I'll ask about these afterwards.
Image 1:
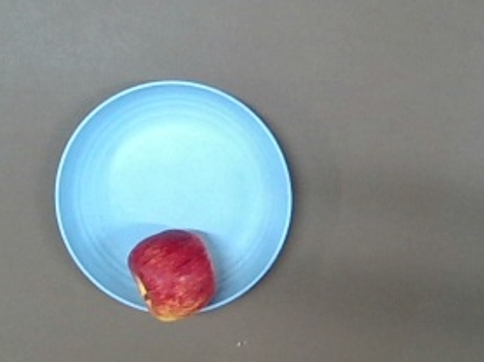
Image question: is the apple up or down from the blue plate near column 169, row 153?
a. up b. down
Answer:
b. down
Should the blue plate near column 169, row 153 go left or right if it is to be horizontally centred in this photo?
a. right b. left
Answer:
a. right
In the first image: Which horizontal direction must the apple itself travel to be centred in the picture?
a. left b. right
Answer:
b. right
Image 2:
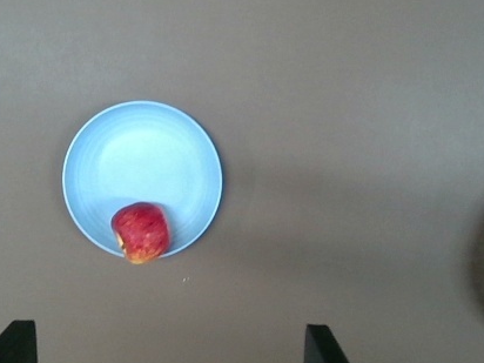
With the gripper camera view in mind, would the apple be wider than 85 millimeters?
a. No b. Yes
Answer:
a. No
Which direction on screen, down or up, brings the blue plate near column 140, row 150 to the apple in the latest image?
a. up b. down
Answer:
b. down
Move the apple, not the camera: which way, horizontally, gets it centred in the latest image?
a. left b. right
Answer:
b. right
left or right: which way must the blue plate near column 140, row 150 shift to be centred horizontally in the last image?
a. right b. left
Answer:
a. right
